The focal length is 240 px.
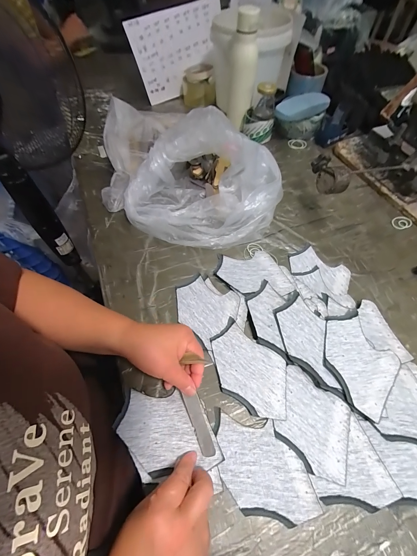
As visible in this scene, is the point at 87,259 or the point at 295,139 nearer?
the point at 295,139

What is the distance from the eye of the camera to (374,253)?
0.477 m

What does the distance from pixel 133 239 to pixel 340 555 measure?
0.527 m

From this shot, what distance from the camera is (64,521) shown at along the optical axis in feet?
0.630

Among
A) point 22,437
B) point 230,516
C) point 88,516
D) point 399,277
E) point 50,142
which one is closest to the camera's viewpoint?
point 22,437

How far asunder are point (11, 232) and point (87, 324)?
26.21 inches

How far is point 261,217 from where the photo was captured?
1.575ft

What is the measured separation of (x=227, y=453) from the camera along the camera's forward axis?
0.304 m

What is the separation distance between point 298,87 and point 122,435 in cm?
90.3

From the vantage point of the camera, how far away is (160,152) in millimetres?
500

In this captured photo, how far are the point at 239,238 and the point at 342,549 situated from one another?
1.420 feet

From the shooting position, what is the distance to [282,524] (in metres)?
0.272

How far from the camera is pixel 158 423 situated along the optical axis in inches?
12.55

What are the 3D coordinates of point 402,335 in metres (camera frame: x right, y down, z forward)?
(0.306, 0.091, 0.384)

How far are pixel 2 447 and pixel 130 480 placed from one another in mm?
199

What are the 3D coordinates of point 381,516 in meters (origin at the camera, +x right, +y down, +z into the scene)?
(0.194, 0.268, 0.274)

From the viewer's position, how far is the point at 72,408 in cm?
23.4

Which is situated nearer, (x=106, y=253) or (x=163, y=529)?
(x=163, y=529)

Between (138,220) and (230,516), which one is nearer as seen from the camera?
(230,516)

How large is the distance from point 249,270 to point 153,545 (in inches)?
14.42

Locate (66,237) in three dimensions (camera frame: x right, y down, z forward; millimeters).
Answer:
(-401, -115, 688)

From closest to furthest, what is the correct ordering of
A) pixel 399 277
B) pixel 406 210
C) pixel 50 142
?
pixel 399 277
pixel 406 210
pixel 50 142

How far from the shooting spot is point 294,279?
1.429 feet
